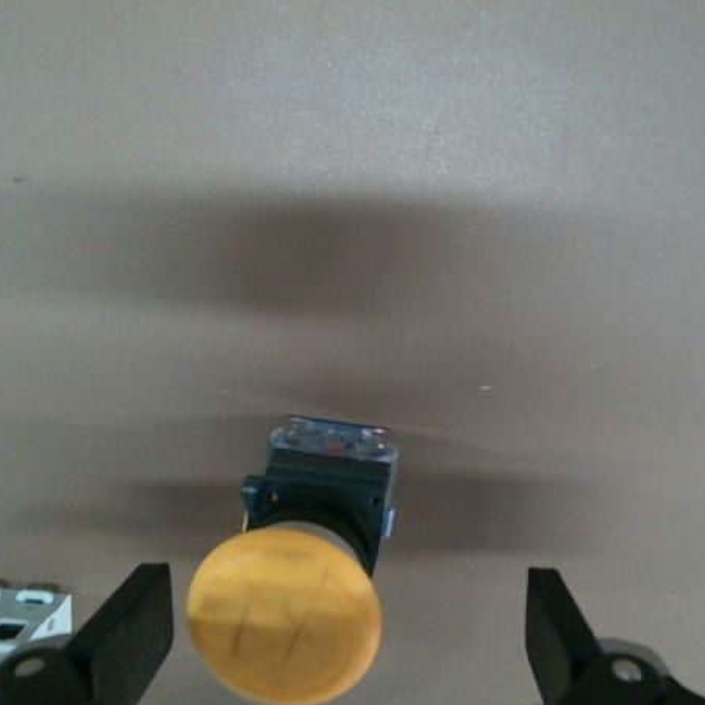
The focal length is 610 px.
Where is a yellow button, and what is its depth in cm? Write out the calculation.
Location: (285, 610)
Endpoints: (188, 617), (380, 617)
Apparent size = 380 − 188 = 192 px
Real size ≈ 3.7 cm
Distance from the camera = focal length × real size ÷ apparent size = 610 × 3.7 ÷ 192 = 11.8 cm
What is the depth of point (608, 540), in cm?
20.0
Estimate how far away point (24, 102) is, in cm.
16.1
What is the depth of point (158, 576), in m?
0.14
